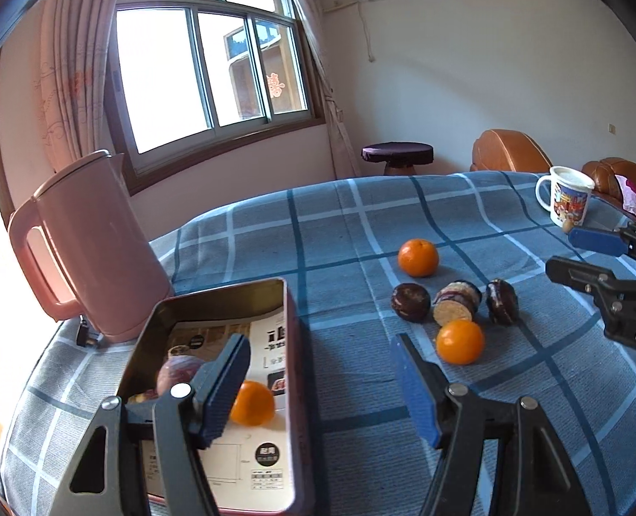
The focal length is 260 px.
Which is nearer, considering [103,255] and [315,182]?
[103,255]

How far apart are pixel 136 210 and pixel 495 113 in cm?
275.3

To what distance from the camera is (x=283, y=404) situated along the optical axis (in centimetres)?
17.5

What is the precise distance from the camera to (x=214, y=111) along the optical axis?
1.226 meters

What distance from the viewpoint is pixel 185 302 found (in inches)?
9.83

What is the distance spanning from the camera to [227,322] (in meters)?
0.265

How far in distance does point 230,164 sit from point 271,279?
50.89 inches

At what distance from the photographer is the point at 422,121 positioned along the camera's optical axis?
2.086 metres

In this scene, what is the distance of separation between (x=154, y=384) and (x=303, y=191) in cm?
35.1

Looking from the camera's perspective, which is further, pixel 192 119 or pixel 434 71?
pixel 434 71

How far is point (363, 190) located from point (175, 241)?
1.094 feet

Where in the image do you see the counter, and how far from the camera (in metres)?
(348, 219), 0.398 metres

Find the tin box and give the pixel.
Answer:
(299, 406)

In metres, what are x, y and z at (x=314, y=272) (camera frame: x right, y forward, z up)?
(-0.004, 0.324, -0.019)

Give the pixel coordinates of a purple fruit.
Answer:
(177, 370)

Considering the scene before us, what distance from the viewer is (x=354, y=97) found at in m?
2.201

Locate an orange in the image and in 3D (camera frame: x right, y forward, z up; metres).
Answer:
[252,404], at (-0.044, 0.149, -0.096)

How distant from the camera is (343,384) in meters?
0.186

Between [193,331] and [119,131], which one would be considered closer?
[193,331]

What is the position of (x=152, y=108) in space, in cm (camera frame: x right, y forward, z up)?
(-79.7, 92.1, 73.9)

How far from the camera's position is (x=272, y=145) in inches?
63.64
